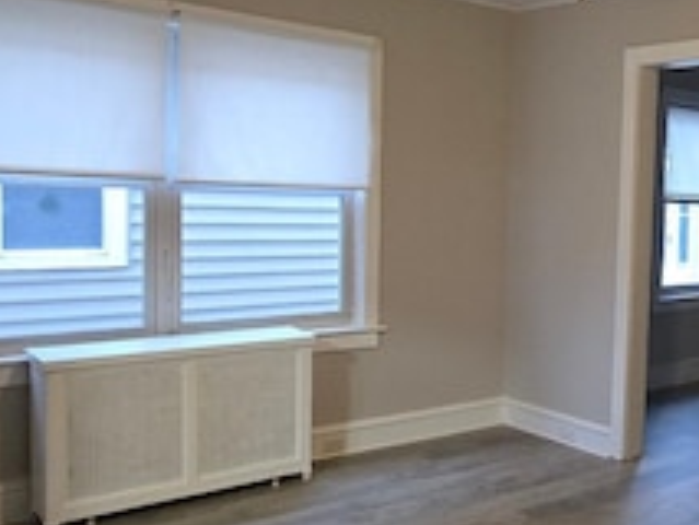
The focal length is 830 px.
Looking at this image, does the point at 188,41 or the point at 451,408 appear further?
the point at 451,408

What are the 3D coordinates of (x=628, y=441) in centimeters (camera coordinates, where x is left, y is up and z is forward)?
(-150, -97, 425)

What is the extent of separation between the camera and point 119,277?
13.8 feet

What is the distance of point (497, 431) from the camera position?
16.1 feet

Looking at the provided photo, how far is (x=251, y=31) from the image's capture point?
4268mm

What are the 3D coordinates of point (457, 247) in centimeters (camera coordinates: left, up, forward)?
(-66, 9, 488)

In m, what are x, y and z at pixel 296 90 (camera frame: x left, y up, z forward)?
(0.20, 0.86, 4.39)

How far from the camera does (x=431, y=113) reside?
4742mm

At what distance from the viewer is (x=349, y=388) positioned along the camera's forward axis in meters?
4.64

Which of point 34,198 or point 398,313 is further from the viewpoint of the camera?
point 398,313

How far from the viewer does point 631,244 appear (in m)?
4.19

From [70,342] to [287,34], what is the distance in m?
1.71

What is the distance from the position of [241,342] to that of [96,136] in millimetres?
1058

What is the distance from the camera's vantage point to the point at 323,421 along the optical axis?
15.0ft

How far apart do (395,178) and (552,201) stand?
2.93 feet

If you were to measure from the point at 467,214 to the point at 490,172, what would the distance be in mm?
301

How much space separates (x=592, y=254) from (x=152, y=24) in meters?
2.38

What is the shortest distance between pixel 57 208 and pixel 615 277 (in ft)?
8.55

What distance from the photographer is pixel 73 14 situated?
12.8ft

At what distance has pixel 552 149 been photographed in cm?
465
